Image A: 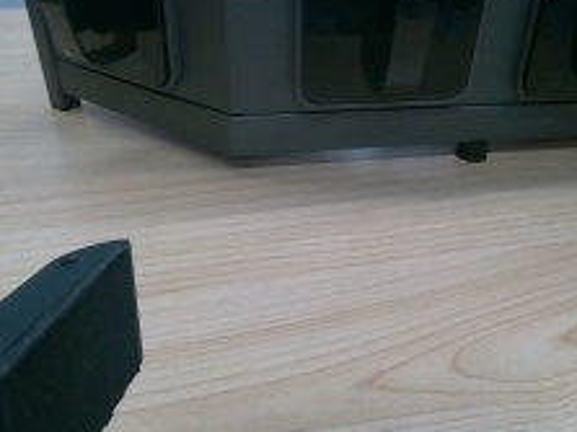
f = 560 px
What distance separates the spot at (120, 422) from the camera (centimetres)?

13.9

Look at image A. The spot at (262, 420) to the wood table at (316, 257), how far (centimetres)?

6.9

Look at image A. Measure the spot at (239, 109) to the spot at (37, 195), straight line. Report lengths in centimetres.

8.7

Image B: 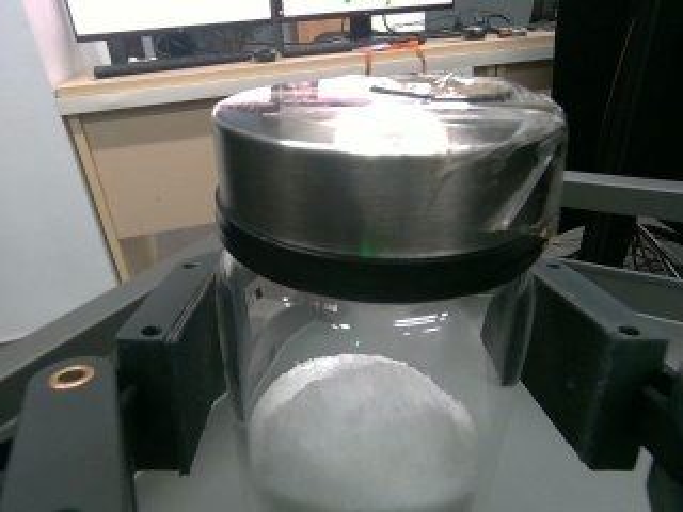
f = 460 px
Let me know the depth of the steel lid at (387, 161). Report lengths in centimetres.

5.7

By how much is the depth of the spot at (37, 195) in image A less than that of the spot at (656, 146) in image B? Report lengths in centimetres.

100.2

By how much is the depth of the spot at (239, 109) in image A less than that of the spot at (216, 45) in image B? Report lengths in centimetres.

140.8

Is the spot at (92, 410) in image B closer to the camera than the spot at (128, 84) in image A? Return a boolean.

True

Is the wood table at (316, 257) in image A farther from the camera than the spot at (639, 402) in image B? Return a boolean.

True

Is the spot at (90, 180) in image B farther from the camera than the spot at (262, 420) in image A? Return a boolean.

True

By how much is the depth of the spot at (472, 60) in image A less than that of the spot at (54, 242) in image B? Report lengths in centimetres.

102.1

